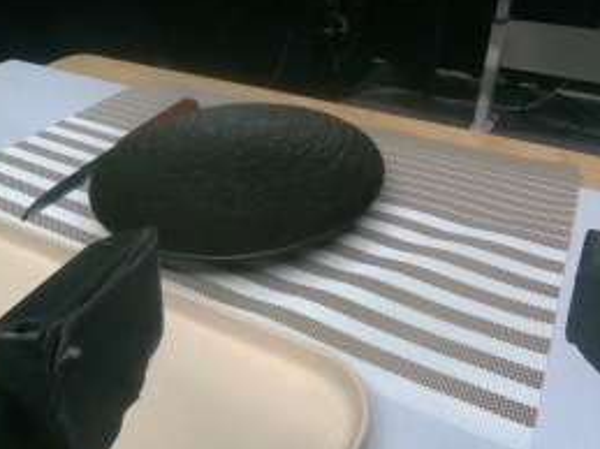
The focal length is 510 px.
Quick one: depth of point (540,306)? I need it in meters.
0.278 m, roughly.
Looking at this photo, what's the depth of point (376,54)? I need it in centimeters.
It's about 214.4 cm away.
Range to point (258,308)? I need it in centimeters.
About 28.3 cm from the camera.
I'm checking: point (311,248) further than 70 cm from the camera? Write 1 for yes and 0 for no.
0
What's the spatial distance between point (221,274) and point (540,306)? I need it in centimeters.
Roughly 18.6 cm.
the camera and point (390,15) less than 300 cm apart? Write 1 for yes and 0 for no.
1
